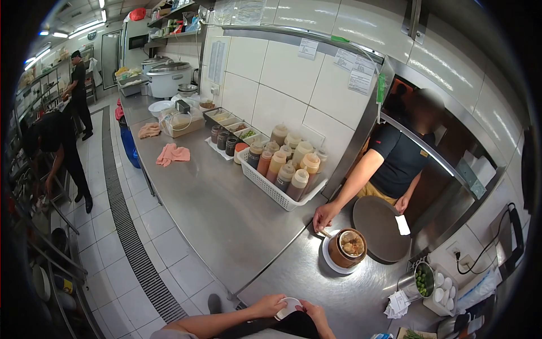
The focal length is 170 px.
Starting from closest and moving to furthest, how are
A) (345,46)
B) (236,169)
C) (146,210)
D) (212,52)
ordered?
1. (345,46)
2. (236,169)
3. (212,52)
4. (146,210)

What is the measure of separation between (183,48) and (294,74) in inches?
79.27

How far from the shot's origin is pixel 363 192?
36.74 inches

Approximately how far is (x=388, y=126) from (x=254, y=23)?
84.2cm

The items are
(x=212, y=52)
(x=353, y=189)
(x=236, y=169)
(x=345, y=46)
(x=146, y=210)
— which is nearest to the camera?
(x=345, y=46)

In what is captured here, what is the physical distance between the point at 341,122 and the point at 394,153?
37.8 centimetres

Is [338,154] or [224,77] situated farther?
[224,77]

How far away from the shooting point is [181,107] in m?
0.953

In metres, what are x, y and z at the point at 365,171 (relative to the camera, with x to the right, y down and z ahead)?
(0.419, 0.005, 0.697)

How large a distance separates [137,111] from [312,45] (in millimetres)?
2834

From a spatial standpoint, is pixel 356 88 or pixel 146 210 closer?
pixel 356 88

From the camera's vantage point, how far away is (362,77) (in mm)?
492

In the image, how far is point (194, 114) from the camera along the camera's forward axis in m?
0.961

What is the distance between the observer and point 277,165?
2.140 ft

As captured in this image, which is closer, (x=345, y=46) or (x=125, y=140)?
(x=345, y=46)

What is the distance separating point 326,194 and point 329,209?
17.0cm

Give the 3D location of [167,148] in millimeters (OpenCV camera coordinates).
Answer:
(-525, -110, 758)

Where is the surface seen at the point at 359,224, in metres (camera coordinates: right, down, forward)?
(0.435, 0.266, 0.747)

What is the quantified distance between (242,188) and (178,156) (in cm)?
35.7

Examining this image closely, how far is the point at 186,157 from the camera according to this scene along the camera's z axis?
0.784 metres

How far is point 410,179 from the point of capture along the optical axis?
2.604ft

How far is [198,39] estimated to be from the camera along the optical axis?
974 mm

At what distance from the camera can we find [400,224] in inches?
28.90
